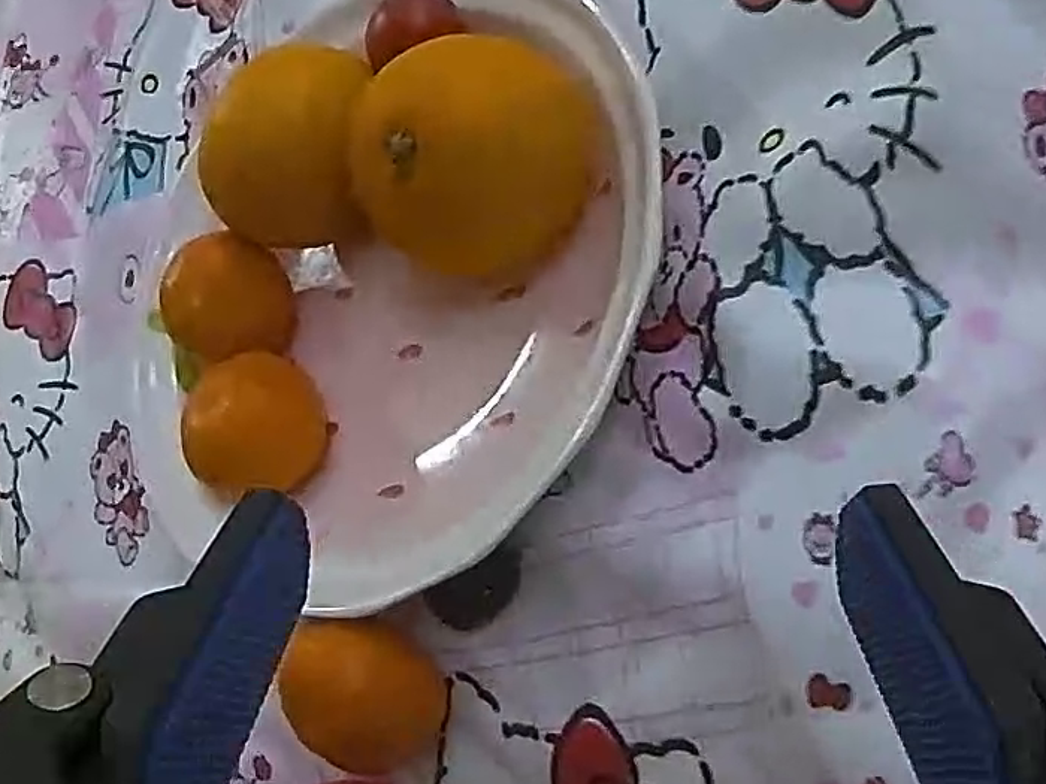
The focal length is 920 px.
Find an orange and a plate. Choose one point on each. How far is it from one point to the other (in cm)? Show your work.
Orange: at (471, 138), depth ≈ 21.2 cm
Plate: at (462, 400), depth ≈ 24.5 cm
Difference in the image plane ≈ 6.6 cm
Depth difference = 24.5 - 21.2 = 3.3 cm
Total distance = √(difference in the image plane² + depth difference²) = √(6.6² + 3.3²) = 7.4 cm
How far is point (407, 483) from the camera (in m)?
0.244
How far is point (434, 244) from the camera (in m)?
0.227
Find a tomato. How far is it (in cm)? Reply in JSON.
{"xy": [413, 15], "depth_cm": 26.3}
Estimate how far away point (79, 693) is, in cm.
7.1
